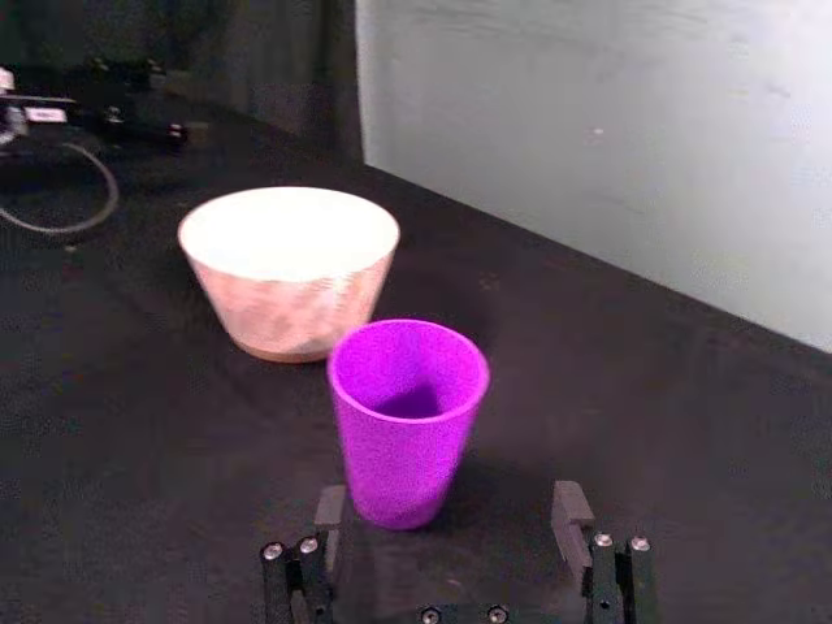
the cup at <408, 380> width (real) = 2.2 in
physical length of the cup at <408, 380> = 3.7 in
viewer distance to the cup at <408, 380> = 9.8 in
